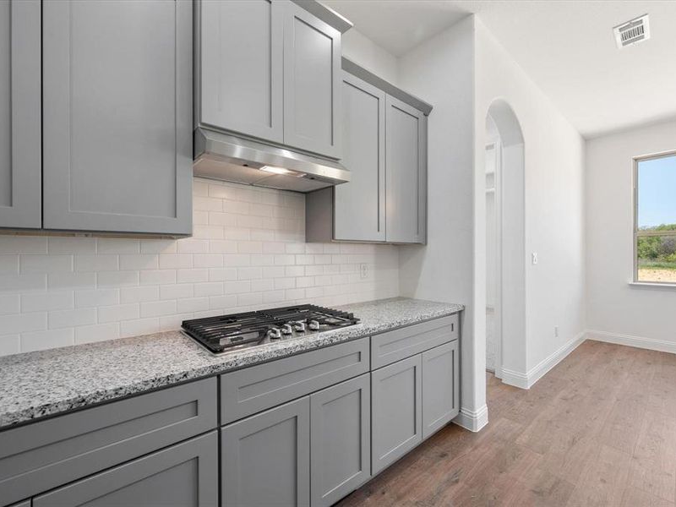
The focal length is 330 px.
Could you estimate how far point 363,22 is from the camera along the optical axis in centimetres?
260

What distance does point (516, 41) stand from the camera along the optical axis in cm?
276

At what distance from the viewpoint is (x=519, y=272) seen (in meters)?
3.20

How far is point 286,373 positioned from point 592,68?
3937mm

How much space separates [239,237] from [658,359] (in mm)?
5251

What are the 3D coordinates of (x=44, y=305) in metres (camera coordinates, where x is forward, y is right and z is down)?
(1.45, -1.23, 0.22)

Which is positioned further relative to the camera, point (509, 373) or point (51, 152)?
point (509, 373)

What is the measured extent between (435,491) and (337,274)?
4.95 feet

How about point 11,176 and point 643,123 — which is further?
point 643,123

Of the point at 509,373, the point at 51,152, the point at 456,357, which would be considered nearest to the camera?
the point at 51,152

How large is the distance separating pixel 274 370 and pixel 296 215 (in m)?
1.19

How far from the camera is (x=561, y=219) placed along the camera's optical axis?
4107 mm

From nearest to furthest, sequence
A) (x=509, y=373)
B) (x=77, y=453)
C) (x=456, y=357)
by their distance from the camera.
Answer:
(x=77, y=453), (x=456, y=357), (x=509, y=373)

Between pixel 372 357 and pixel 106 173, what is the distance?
1.49 m

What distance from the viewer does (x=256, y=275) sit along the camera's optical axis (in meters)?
2.11

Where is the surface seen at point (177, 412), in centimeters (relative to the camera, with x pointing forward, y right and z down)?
(118, -56, 56)

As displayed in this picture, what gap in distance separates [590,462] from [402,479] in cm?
126

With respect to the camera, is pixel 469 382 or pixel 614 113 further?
pixel 614 113

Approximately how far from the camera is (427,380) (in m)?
2.20

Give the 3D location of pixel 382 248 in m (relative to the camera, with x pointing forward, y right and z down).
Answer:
(2.89, 0.40, -0.05)

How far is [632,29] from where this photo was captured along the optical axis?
2.53 m

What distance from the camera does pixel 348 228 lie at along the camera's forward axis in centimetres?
220

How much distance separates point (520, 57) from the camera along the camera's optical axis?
296cm
